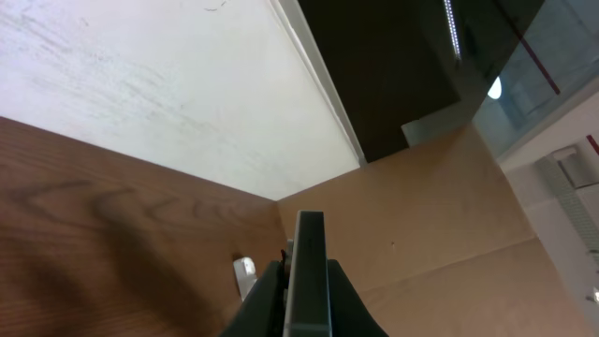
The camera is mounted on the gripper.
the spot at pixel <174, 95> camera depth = 17 inches.
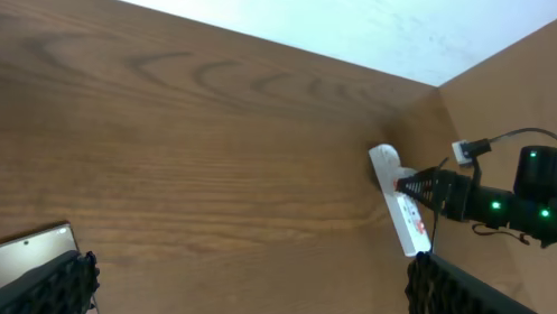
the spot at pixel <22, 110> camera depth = 14 inches.
